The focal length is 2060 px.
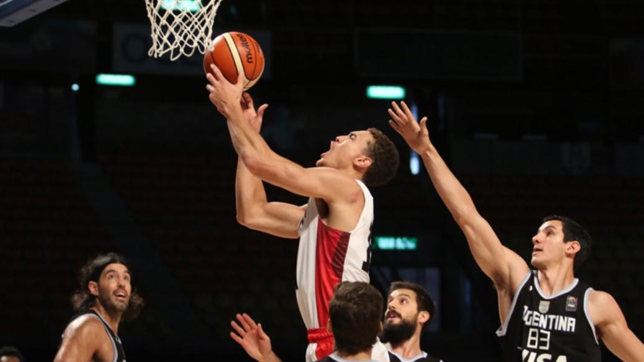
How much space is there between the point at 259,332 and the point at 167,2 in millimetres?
6624

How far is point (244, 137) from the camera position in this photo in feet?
27.5

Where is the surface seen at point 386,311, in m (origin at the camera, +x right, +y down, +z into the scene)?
(0.33, 0.67, 10.58)

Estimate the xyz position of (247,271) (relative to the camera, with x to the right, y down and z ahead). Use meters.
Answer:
(-0.87, 1.05, 24.08)

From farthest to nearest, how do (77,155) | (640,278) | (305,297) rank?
1. (77,155)
2. (640,278)
3. (305,297)

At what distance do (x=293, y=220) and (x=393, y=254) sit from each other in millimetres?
18178

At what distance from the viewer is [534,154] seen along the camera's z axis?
1264 inches

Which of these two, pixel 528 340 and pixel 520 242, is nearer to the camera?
pixel 528 340

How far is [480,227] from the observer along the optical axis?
9.28m

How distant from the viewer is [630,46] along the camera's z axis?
29.4 metres

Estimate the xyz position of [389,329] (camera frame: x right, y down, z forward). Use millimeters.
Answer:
(340, 748, 10420)

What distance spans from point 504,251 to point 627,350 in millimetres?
837

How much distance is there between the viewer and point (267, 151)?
27.4 feet

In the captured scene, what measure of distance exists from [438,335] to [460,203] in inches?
502

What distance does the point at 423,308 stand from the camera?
34.5 ft

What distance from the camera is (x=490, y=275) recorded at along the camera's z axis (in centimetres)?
978

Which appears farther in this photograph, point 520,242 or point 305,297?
point 520,242

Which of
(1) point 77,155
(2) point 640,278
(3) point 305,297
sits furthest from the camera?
(1) point 77,155

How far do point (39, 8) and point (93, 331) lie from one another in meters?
1.76

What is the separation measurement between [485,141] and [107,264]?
74.7 feet

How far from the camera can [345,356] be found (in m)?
6.70

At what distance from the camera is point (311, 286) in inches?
330

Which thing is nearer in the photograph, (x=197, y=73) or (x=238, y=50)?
(x=238, y=50)
